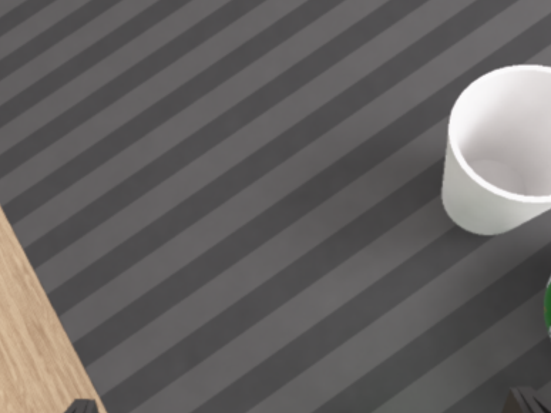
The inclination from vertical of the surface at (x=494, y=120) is 8 degrees.
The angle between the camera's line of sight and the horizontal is 67 degrees.
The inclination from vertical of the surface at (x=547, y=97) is 8 degrees.
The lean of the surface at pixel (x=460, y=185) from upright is 8 degrees.
